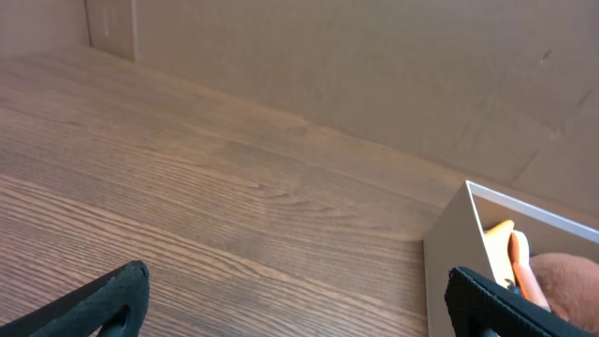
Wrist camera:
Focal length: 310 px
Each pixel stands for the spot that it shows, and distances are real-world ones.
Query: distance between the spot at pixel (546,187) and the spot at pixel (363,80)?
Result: approx. 0.433m
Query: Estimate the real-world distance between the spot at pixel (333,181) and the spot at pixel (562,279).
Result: approx. 0.283m
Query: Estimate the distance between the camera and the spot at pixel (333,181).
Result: approx. 0.465m
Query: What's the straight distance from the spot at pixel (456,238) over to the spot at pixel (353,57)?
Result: approx. 0.360m
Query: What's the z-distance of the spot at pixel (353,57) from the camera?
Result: approx. 0.541m
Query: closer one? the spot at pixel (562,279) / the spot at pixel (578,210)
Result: the spot at pixel (562,279)
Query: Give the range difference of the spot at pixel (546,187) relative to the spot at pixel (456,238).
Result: approx. 0.295m
